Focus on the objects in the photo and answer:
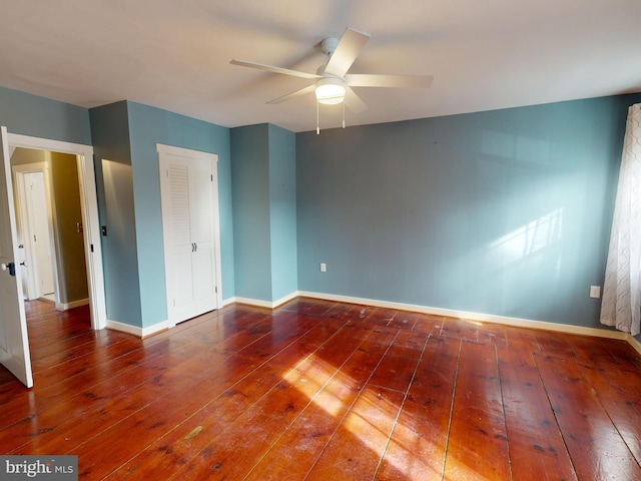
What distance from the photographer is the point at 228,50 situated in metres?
2.13

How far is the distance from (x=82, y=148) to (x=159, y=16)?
225cm

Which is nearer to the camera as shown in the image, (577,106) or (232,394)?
(232,394)

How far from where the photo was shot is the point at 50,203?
419 cm

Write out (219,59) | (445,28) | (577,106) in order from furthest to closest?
(577,106), (219,59), (445,28)

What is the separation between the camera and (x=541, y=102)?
3287 mm

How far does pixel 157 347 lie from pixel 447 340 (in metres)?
2.93

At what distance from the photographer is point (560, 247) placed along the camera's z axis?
338cm

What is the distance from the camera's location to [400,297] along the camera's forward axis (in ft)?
13.8

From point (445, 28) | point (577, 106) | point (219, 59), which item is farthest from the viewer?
point (577, 106)

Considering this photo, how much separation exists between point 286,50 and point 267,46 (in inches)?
5.1

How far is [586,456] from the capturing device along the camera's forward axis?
1.75 m

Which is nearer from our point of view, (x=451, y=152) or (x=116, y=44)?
(x=116, y=44)

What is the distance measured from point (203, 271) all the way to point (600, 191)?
450 centimetres

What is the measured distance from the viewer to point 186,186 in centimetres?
375

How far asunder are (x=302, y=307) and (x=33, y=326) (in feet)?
10.4

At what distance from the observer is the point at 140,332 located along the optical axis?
11.0ft

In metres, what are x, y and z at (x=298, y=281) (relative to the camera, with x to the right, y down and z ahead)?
(-0.33, 0.62, 4.86)

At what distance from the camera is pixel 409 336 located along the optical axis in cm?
339

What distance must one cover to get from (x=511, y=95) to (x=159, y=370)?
4097 mm

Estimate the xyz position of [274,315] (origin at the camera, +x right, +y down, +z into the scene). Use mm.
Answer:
(-586, 960, 4062)

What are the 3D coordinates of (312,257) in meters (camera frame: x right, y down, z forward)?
(-0.11, 0.25, 4.70)
